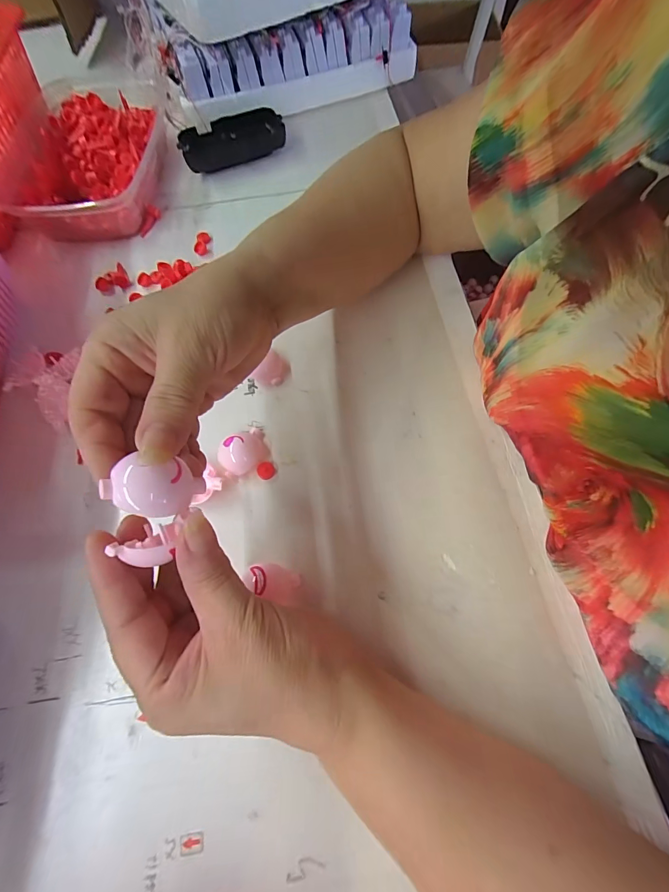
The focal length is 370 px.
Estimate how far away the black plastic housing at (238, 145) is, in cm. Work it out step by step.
Opposite edges: (182, 156), (285, 126)
True size ≈ 11.7 cm
Size in the image = sqrt((285 - 182)^2 + (156 - 126)^2) = 107 px
Depth = focal length * true size / size in the image = 370 * 11.7 / 107 = 40.5 cm
